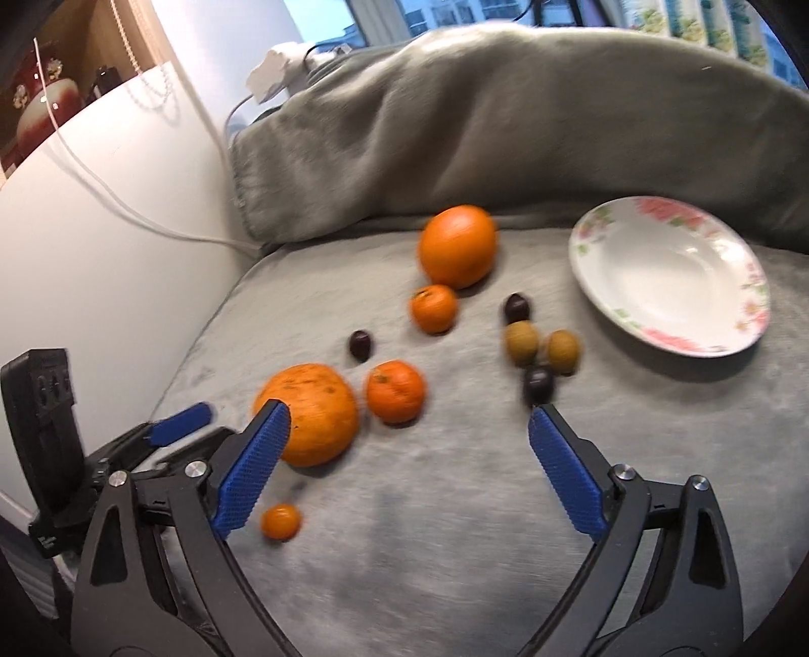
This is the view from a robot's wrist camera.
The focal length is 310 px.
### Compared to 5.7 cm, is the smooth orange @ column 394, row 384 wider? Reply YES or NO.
NO

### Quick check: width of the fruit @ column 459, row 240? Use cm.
6

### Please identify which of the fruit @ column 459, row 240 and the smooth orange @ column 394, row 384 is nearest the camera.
smooth orange

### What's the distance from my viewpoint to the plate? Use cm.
20

